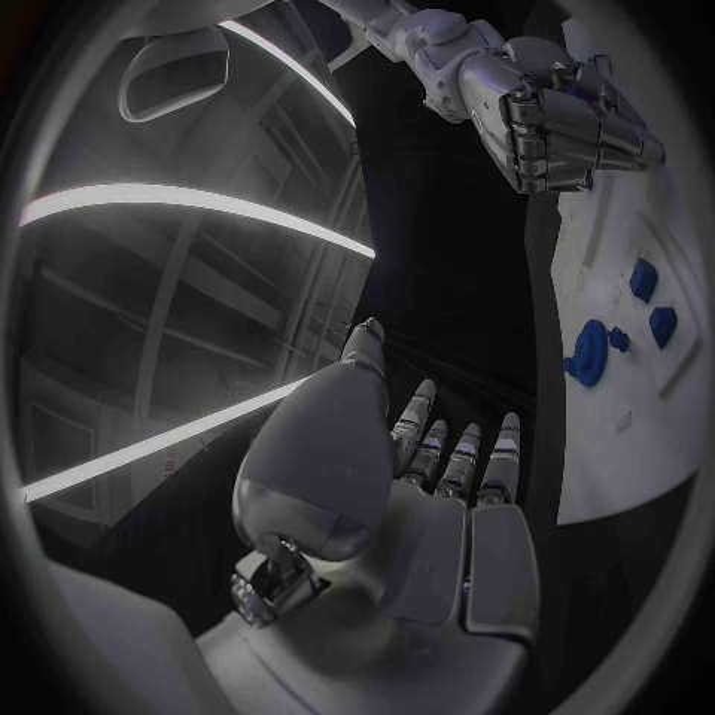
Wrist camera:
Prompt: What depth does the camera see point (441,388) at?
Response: 100.9 cm

